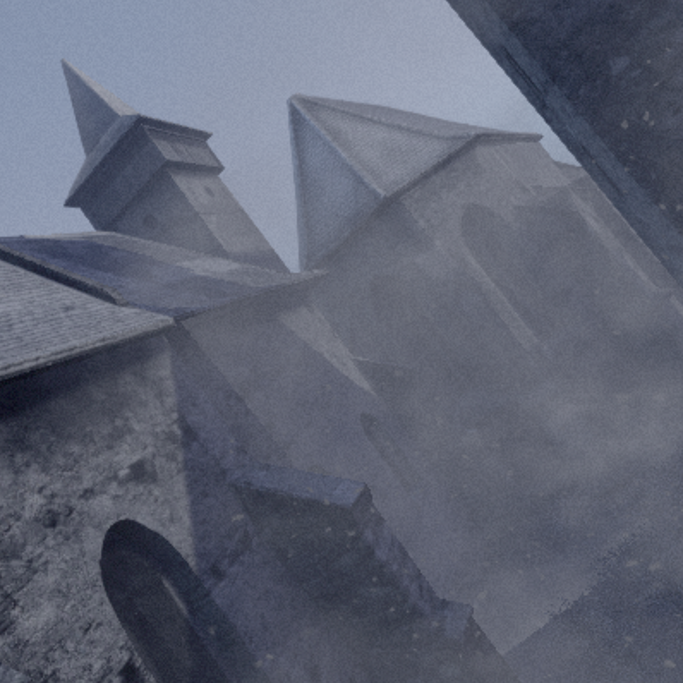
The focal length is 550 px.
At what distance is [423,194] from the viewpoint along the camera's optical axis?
41.6 feet

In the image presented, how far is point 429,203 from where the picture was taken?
41.6 feet

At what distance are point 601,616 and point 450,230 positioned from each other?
25.8ft

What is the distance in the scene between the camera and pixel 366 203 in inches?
507

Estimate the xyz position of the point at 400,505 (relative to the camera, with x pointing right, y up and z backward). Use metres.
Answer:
(1.08, -3.13, -10.84)

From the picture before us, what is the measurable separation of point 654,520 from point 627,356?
4335 millimetres

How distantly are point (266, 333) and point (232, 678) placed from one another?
6.03 metres

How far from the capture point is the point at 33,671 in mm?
4122

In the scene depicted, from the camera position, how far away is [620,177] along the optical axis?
6.58 meters

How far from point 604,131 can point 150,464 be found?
6.08 meters

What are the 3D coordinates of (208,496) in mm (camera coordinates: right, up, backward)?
(-1620, -1849, -6541)

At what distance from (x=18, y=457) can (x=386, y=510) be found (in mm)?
6902

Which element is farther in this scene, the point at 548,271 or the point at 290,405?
the point at 548,271

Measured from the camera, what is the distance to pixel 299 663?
20.4 feet

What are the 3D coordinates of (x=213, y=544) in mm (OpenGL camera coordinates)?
(-1471, -2286, -6195)

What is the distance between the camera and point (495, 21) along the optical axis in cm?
640

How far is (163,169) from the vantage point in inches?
693

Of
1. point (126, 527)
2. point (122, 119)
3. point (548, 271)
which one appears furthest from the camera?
point (122, 119)

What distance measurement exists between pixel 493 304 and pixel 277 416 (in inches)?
235

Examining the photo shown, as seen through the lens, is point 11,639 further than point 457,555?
No

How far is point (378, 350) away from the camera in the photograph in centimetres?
1371

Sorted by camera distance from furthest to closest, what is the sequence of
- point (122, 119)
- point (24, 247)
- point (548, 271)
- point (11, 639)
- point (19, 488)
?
point (122, 119) > point (548, 271) > point (24, 247) > point (19, 488) > point (11, 639)

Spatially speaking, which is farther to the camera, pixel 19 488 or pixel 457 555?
pixel 457 555
